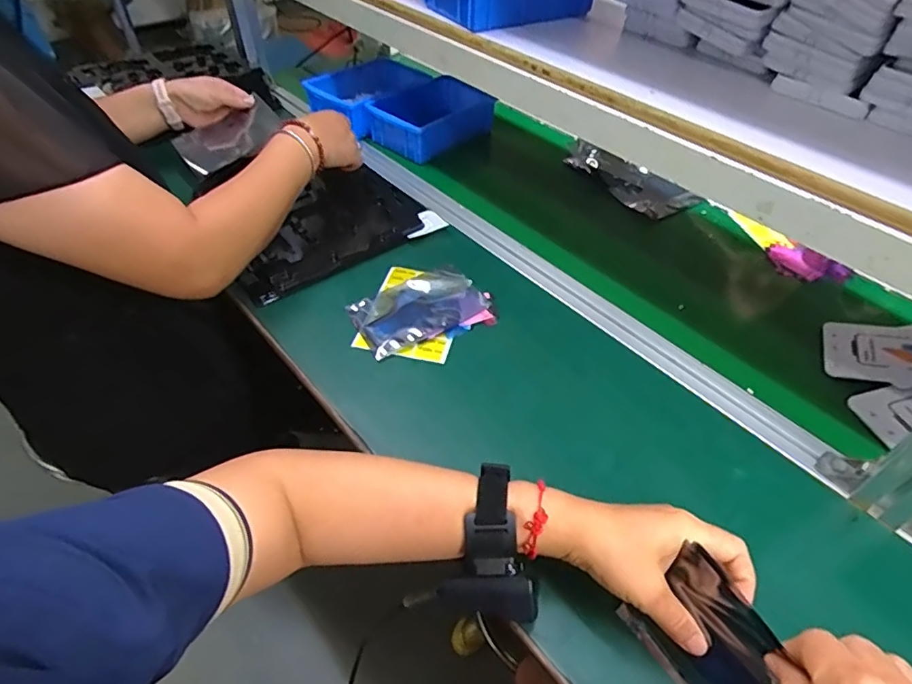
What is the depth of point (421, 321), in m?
0.609
